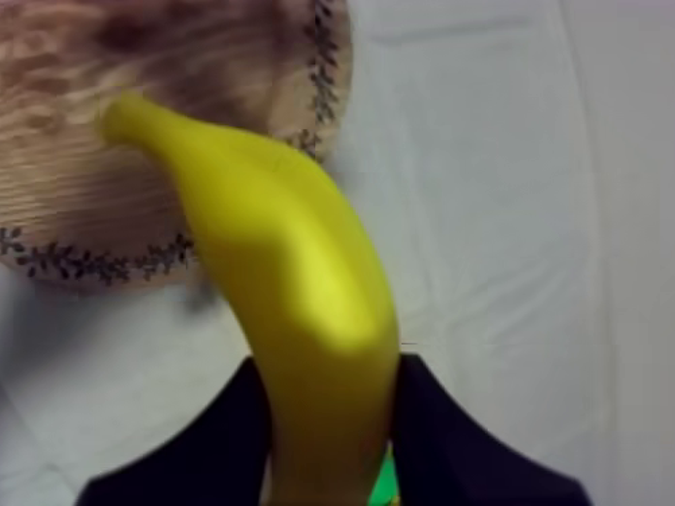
- How far is the surface at (59, 148) from me, looking through this camera (cm)? Digits only.
= 29
- Which is nearest the camera out of the wooden board located at (46, 120) and the cloth located at (497, 215)?
= wooden board
- Please verify whether the lens is less than 80 cm from the surface at (151, 368).
= Yep.
- depth check: the surface at (499, 139) vs the surface at (561, 327), which is farther
= surface at (561, 327)
